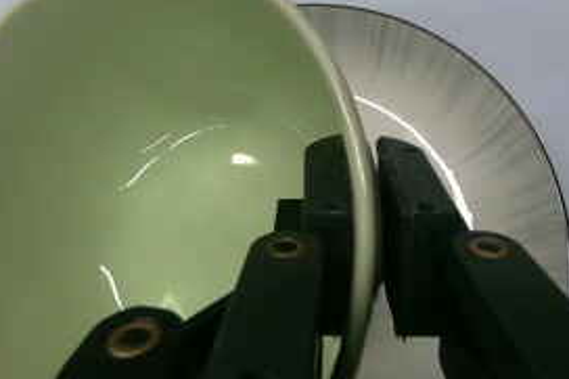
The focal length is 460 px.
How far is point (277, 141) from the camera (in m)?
0.166
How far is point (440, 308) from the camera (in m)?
0.076
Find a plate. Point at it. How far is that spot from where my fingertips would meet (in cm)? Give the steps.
Where the fingertips would meet: pixel (357, 181), depth ≈ 11.2 cm
Plate: pixel (463, 124), depth ≈ 16.0 cm
Ahead = object depth - fingertip depth = 16.0 - 11.2 = 4.8 cm
Right of the fingertips ≈ 4.1 cm
Down from the fingertips ≈ -1.6 cm
Straight-line distance = √(ahead² + right² + down²) = √(4.8² + 4.1² + (-1.6)²) = 6.5 cm
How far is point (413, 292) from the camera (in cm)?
7.6
